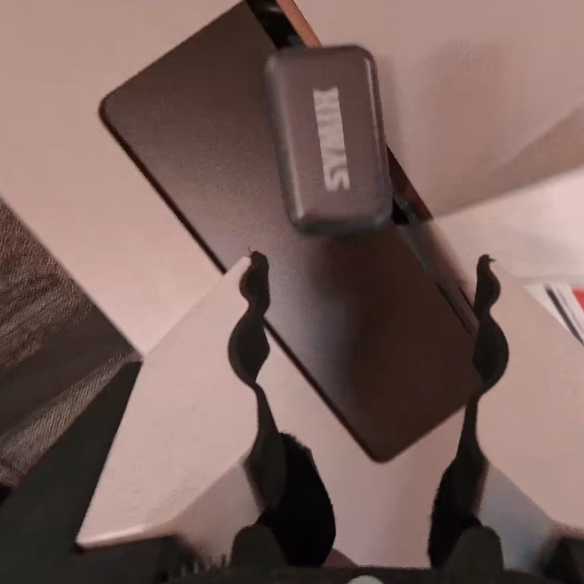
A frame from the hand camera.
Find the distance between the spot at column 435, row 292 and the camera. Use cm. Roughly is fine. 25 cm
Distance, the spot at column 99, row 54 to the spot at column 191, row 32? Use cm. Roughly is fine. 5 cm
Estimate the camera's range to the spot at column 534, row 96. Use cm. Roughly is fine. 23 cm
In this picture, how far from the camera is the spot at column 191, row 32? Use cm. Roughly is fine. 24 cm
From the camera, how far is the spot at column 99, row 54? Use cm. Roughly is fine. 24 cm
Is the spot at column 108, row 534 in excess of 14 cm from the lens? no
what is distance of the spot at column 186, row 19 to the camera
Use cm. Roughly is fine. 24 cm
